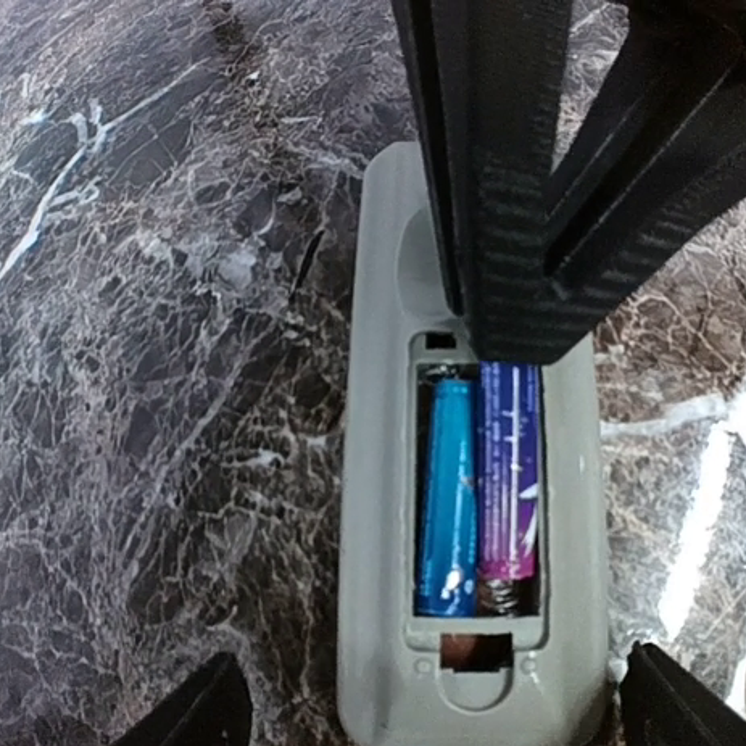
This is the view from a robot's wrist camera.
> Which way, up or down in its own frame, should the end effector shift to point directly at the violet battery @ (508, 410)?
up
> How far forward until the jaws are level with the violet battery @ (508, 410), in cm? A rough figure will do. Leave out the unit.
2
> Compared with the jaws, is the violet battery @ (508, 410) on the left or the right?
right
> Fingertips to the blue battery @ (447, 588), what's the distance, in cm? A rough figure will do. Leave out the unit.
2
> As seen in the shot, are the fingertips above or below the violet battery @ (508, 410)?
below
